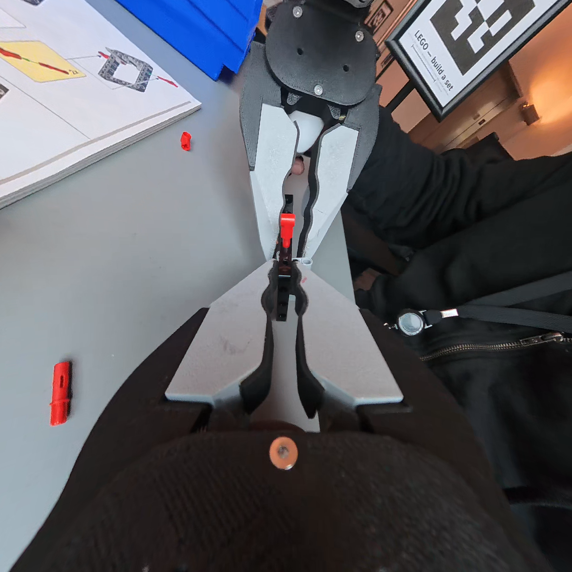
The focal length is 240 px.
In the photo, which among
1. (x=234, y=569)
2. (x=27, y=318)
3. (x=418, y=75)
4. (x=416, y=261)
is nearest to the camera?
(x=234, y=569)

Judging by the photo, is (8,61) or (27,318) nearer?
(27,318)

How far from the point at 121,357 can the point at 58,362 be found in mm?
23

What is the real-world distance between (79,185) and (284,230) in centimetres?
12.8

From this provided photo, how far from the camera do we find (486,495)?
0.155ft

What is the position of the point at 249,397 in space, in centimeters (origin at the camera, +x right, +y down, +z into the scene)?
(-1.1, 3.3, 7.1)

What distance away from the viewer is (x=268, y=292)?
106 mm

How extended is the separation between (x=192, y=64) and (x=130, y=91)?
0.151 meters

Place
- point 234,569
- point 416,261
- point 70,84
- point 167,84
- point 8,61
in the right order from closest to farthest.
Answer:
point 234,569, point 8,61, point 70,84, point 167,84, point 416,261

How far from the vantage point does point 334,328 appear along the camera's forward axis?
0.282 ft

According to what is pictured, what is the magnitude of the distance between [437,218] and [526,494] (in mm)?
335

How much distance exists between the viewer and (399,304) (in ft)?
1.045

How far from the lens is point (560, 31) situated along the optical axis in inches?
129.56

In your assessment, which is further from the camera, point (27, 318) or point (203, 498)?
point (27, 318)

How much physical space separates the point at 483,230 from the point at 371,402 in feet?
1.155

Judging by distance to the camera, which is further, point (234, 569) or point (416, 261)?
point (416, 261)

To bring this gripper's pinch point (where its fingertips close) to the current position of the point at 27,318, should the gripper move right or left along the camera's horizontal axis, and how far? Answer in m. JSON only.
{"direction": "left", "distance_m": 0.112}

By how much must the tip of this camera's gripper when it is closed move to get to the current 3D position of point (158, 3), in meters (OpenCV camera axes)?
(-0.138, -0.292, 0.108)

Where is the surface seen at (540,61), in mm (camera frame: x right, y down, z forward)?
(3748, -3309, 3533)

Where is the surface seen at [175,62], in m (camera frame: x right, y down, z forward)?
(-0.128, -0.259, 0.278)

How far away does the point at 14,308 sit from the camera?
10.3cm

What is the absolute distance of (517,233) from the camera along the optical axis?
0.280 meters

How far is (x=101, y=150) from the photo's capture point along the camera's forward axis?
15.9 centimetres

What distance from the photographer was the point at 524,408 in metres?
0.217

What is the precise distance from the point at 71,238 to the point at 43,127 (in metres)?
0.075

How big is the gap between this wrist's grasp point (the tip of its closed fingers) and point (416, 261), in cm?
28.1

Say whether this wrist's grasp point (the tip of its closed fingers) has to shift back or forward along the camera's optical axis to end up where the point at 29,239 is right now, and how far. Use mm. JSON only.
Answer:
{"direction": "back", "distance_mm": 34}
